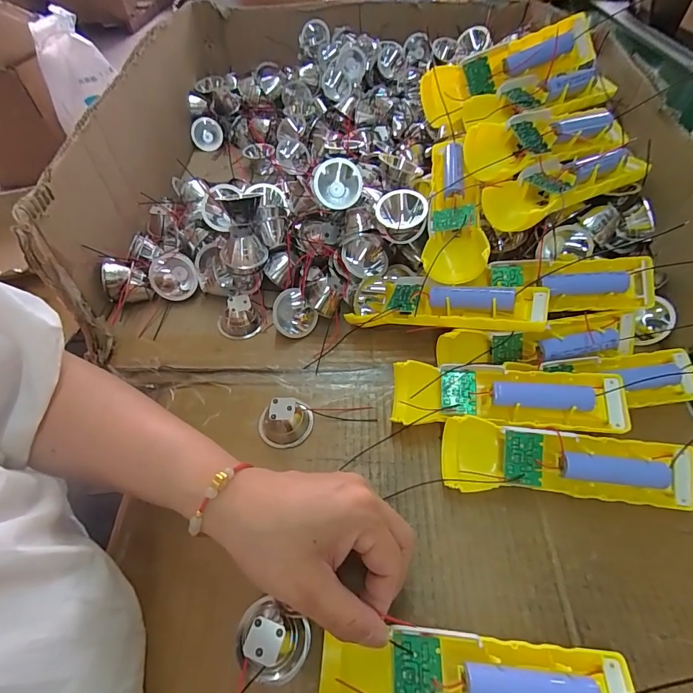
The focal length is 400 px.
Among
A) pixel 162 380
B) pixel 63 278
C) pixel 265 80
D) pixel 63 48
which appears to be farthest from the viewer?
pixel 63 48

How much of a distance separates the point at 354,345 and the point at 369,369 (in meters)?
0.029

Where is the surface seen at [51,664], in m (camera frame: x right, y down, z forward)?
(-0.124, 0.133, 0.166)

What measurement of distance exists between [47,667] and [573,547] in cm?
28.6

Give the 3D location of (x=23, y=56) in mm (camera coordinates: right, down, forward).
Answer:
(-829, -744, 1019)

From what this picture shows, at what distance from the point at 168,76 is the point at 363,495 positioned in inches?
20.71

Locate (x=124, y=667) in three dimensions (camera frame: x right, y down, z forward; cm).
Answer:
(-11.4, 16.5, 20.4)

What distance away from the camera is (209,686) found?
0.228 metres

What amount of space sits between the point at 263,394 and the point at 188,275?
0.509 ft

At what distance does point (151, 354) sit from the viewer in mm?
351

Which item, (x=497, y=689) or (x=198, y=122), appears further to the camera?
(x=198, y=122)

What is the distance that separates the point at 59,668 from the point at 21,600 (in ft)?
0.109

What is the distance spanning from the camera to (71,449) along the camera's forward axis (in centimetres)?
24.0

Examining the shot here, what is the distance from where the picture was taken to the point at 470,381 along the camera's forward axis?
0.305m

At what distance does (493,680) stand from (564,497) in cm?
12.4

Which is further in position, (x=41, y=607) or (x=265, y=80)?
(x=265, y=80)

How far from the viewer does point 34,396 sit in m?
0.231

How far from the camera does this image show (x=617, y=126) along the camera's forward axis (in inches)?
13.52

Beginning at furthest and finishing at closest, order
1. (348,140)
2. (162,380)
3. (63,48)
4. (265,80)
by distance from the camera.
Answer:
(63,48) → (265,80) → (348,140) → (162,380)

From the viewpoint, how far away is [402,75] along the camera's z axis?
534 mm

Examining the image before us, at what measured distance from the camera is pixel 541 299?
310mm

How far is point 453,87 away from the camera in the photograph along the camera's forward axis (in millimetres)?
381
